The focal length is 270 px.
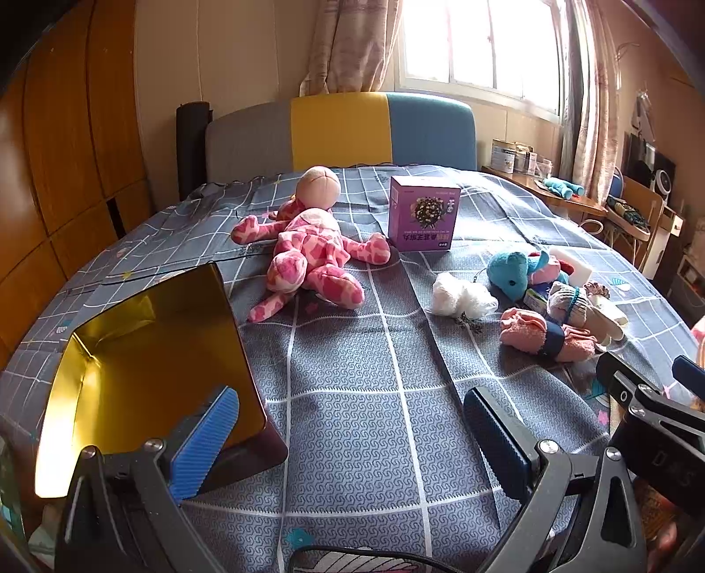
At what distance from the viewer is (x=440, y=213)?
400mm

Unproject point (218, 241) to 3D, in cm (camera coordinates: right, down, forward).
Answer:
(-27.8, -14.1, 51.4)

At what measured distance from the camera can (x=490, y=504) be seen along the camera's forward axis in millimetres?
142

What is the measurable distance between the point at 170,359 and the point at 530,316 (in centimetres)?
41.1

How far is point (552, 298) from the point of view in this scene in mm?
261

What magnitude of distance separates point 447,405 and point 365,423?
7.5 centimetres

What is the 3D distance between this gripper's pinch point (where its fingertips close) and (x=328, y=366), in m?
0.13

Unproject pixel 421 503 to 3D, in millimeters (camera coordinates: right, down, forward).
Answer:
(51, 139, 151)

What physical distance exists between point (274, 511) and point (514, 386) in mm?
243

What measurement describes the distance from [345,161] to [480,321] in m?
0.86

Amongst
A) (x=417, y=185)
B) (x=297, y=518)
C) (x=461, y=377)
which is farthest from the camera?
(x=417, y=185)

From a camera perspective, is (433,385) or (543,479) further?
(433,385)

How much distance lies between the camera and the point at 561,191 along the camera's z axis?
0.78 meters

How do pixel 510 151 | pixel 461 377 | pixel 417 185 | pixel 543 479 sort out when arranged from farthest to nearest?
pixel 510 151, pixel 417 185, pixel 461 377, pixel 543 479

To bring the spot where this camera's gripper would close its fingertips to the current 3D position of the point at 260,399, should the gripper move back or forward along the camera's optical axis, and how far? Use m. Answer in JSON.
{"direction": "forward", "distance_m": 0.040}

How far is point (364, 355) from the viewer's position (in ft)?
0.88

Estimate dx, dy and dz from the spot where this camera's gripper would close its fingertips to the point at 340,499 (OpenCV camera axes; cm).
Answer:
(-0.7, 10.0, 2.6)

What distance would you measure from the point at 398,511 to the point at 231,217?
2.253 feet

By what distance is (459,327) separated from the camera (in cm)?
29.2

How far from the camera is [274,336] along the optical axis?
0.965 ft

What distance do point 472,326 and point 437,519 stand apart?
0.21 meters

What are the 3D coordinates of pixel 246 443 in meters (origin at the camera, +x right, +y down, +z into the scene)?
(-0.067, 0.088, 0.150)

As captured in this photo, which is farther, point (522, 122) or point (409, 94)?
point (522, 122)

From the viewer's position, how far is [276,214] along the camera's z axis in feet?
1.55

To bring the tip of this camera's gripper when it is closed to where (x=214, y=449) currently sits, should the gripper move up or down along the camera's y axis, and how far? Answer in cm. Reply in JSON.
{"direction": "down", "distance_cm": 1.9}

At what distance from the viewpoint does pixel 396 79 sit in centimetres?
94.5

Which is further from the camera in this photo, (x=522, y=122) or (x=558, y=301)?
(x=522, y=122)
